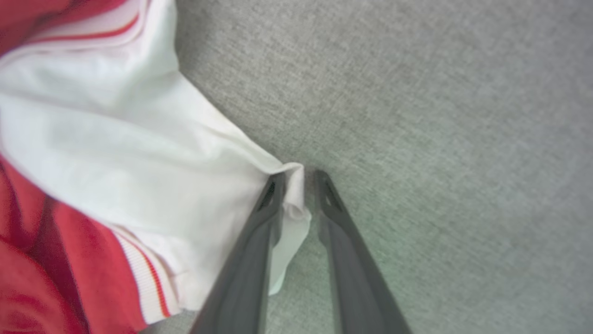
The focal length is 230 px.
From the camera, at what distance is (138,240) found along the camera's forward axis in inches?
3.38

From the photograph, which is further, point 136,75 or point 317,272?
point 317,272

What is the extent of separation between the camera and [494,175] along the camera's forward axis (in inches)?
3.40

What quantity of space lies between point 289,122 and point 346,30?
0.037 metres

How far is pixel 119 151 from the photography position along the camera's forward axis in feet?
0.264

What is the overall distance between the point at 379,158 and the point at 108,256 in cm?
11.6

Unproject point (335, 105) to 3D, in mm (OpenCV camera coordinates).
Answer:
(14, -22, 82)

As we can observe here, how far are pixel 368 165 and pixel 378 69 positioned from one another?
0.035 meters

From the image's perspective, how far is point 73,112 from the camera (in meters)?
0.076

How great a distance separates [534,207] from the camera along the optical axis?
89 millimetres

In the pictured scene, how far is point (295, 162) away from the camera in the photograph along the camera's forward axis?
86 mm

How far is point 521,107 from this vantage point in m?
0.080

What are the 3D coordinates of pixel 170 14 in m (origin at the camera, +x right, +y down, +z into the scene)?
(-0.042, -0.051, 0.074)

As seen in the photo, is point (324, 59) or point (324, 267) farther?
point (324, 267)

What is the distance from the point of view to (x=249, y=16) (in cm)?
7.7

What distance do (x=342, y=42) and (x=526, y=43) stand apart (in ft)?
0.219

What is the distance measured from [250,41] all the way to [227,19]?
0.43 inches

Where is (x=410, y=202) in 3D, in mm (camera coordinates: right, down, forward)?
(46, 15, 90)

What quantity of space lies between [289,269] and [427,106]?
88mm

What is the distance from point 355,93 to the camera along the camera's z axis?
0.081 meters

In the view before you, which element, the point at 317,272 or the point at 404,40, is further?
the point at 317,272
